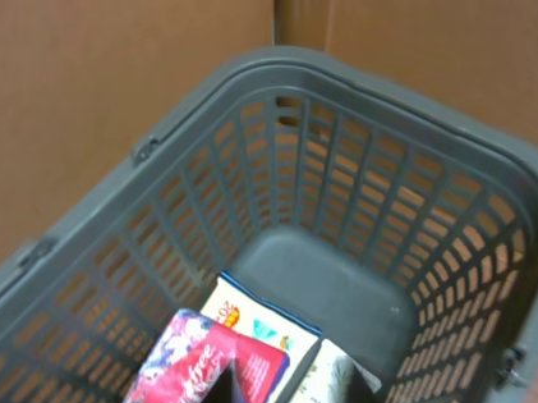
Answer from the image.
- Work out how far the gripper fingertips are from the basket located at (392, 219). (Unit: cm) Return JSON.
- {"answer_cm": 36.3}
